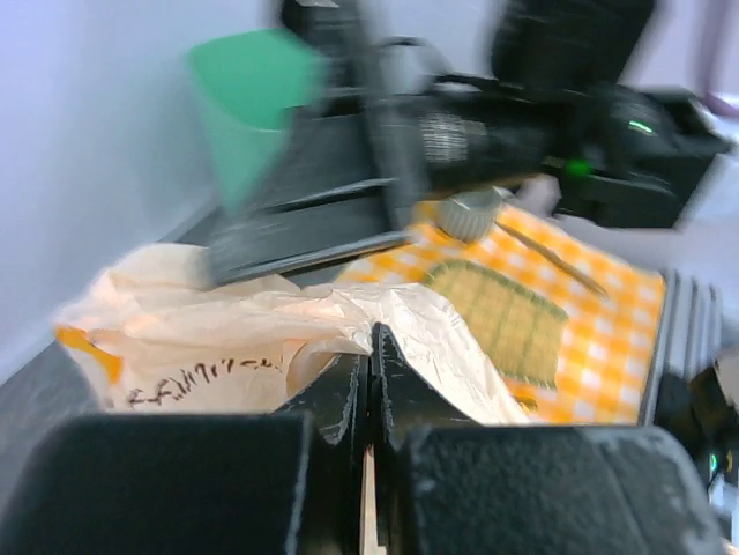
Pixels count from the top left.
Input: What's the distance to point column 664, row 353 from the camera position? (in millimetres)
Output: 665 mm
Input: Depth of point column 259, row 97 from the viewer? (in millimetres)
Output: 627 mm
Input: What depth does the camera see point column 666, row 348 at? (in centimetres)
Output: 67.2 cm
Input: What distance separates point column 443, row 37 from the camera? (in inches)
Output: 27.5 in
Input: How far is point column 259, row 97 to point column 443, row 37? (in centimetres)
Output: 30.4 cm
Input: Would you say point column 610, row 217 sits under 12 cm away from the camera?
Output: no
